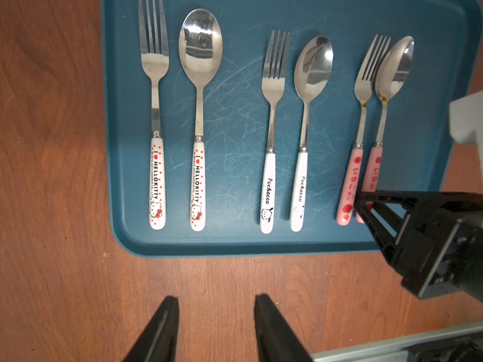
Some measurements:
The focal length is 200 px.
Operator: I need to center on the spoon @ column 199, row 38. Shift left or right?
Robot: left
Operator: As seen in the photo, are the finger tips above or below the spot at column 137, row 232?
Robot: below
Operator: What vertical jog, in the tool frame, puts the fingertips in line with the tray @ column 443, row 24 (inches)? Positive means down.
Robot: -5.2
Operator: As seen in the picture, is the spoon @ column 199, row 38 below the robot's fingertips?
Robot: no
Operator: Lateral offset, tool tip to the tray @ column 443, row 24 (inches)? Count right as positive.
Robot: 9.3
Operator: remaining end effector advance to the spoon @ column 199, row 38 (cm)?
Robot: 13.0
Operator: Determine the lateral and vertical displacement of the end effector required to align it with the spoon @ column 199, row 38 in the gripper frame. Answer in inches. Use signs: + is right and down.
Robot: -0.6, -4.4
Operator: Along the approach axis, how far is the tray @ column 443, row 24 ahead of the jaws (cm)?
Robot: 19.8
